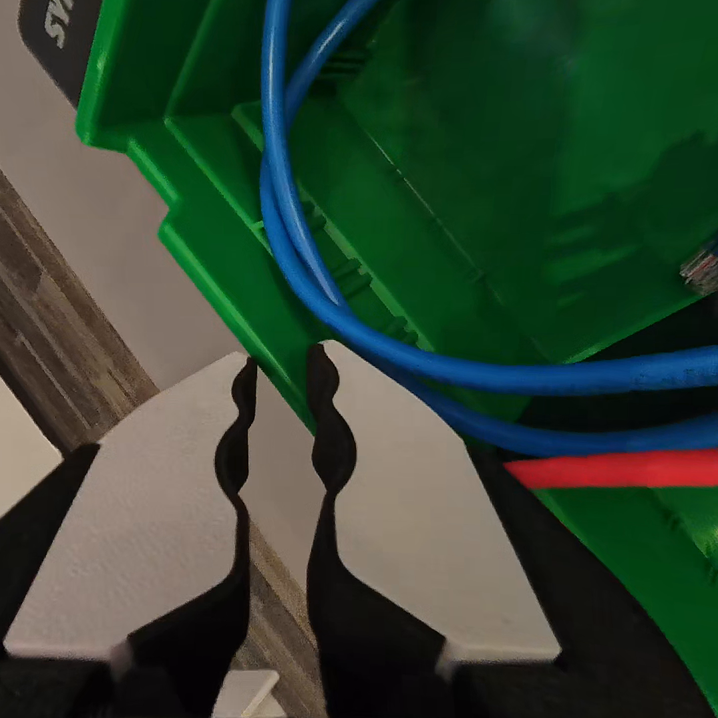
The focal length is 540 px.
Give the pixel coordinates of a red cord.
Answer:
[690, 467]

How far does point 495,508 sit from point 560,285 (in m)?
0.126

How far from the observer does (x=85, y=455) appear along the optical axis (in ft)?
0.278

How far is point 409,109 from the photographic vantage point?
0.194m

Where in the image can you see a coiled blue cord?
(275, 111)

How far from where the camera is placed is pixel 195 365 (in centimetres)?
32.3

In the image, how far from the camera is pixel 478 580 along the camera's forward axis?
0.073 metres

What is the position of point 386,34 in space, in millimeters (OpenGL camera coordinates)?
(7, 106, -187)

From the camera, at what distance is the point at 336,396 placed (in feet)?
0.353

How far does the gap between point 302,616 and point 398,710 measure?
203.7 cm

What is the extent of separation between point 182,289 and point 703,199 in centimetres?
23.6

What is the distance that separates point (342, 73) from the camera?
18.9 cm

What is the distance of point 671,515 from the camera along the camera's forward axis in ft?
0.661

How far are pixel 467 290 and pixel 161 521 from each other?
0.146 meters

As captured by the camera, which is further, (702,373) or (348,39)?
(348,39)

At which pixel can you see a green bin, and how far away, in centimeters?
(204, 194), 14.9 centimeters

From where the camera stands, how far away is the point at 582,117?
17.2cm

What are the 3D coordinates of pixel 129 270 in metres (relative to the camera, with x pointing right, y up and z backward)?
(-0.142, 0.053, -0.316)
